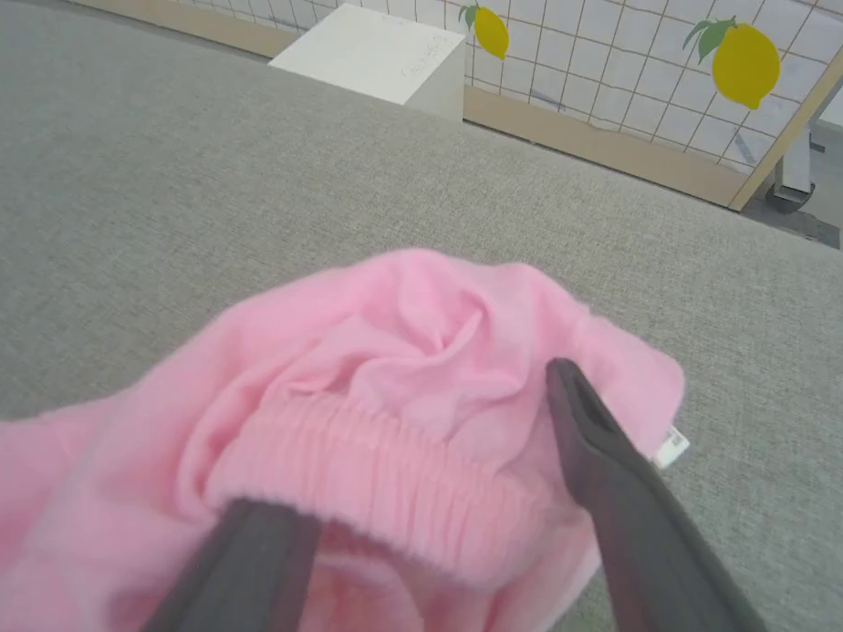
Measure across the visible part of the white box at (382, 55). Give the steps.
Actual size ≈ 22.9 cm
Edge pixels: (305, 34), (464, 79)
Size in the image = √((464 − 305)² + (79 − 34)²) = 165 px
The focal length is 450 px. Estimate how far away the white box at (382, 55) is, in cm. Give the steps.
Distance from the camera = focal length × actual size / size in the image = 450 × 22.9 / 165 = 62.5 cm
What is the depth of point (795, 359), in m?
0.15
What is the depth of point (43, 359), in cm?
14.2
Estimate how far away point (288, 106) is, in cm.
21.2
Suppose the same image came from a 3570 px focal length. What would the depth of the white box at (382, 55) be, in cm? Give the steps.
Distance from the camera = focal length × actual size / size in the image = 3570 × 22.9 / 165 = 495.5 cm
